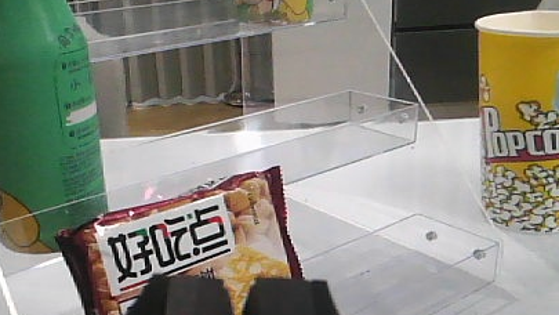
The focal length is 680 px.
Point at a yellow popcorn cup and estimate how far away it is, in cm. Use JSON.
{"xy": [544, 119], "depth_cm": 54.7}
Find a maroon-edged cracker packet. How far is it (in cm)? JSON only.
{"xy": [191, 252], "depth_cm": 37.4}
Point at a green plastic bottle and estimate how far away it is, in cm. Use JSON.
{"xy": [35, 79], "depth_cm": 35.1}
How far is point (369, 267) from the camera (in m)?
0.55
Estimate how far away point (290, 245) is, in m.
0.42
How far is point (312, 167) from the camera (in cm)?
48.5
